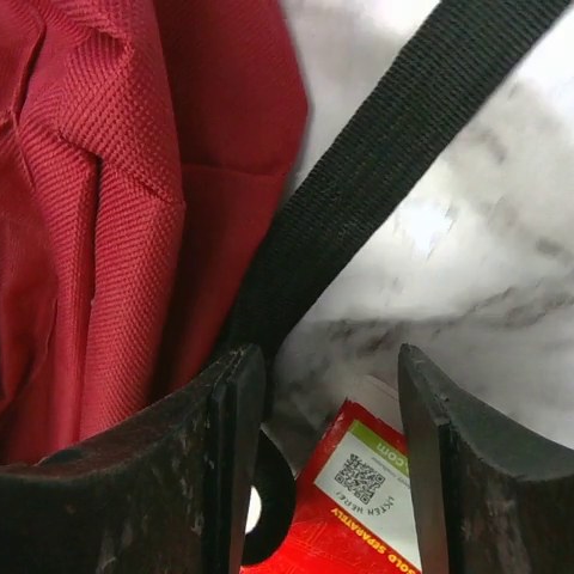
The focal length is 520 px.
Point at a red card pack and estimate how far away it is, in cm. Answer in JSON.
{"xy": [353, 526], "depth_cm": 15.5}
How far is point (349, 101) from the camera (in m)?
0.139
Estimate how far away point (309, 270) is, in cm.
15.5
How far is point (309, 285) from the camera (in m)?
0.156
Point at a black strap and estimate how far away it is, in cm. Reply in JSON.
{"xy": [476, 36], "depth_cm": 12.3}
